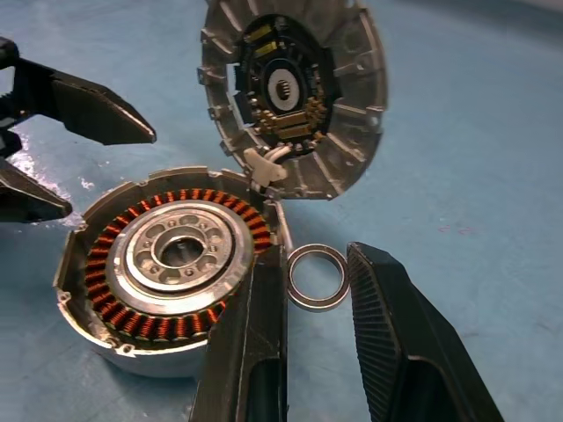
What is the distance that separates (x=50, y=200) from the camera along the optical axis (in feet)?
0.425

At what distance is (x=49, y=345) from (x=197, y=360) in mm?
80

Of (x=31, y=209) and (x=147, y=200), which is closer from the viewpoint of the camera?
(x=31, y=209)

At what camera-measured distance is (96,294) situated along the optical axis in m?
0.139

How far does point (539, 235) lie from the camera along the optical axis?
0.208 metres

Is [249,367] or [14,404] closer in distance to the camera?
[249,367]

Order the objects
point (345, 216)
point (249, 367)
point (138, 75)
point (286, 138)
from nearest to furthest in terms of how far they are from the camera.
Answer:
1. point (249, 367)
2. point (286, 138)
3. point (345, 216)
4. point (138, 75)

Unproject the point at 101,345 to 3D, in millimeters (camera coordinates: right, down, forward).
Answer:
(-60, 46, 117)

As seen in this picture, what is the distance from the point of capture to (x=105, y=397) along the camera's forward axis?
0.142 meters

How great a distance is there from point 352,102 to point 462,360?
0.086 metres

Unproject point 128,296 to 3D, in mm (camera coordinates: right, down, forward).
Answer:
(-59, 34, 137)

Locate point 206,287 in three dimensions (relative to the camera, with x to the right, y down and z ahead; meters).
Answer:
(-0.029, 0.030, 0.140)

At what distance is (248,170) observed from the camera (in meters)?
0.167

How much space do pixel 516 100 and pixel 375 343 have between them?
0.328m

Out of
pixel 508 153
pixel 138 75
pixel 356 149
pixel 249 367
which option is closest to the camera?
pixel 249 367

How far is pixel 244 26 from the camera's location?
0.450 feet

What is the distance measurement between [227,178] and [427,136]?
0.581 ft

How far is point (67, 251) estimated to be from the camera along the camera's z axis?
144mm

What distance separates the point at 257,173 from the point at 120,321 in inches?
3.33

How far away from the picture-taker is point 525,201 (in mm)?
228

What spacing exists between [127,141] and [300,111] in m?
0.094

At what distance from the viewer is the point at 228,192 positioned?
0.182 meters

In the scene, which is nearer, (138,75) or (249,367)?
(249,367)
